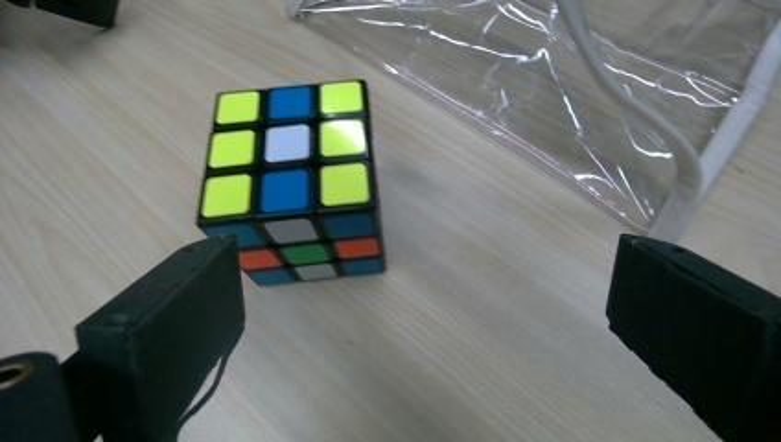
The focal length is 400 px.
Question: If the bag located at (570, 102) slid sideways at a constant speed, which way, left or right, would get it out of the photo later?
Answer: Left

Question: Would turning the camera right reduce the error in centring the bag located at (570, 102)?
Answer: Yes

